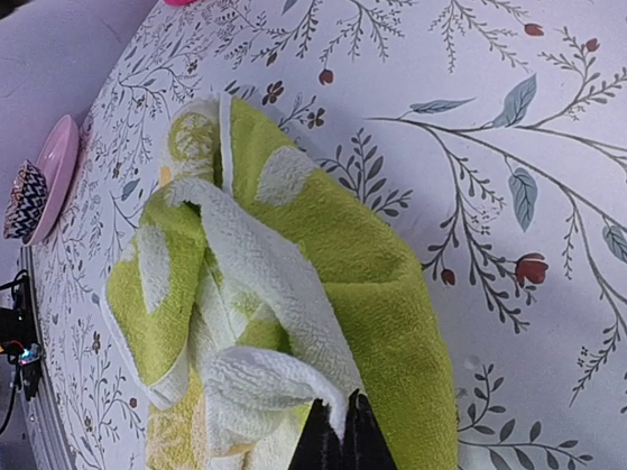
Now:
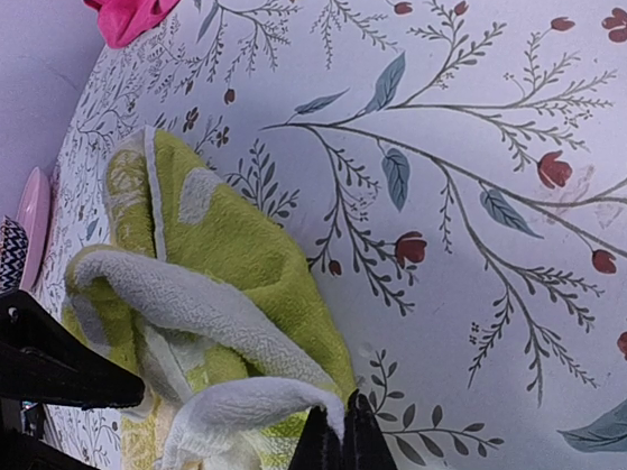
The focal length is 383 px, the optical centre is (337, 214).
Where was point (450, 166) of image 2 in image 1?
[577, 196]
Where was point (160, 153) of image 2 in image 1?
[238, 123]
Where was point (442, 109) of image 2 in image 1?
[572, 140]
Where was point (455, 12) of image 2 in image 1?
[587, 48]
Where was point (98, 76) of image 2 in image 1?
[148, 31]
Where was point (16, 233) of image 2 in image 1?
[36, 180]
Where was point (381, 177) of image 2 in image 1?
[507, 194]
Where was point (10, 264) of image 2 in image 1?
[26, 211]
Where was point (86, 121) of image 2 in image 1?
[131, 75]
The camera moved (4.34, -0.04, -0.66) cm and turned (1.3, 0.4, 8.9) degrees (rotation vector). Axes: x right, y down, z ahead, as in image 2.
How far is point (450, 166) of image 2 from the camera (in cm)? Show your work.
In image 1: (577, 196)
Lens distortion: too large to triangulate
Estimated depth ≈ 12.3 cm
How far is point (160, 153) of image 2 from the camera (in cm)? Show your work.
In image 1: (238, 123)
Lens distortion: too large to triangulate
Estimated depth ≈ 21.9 cm
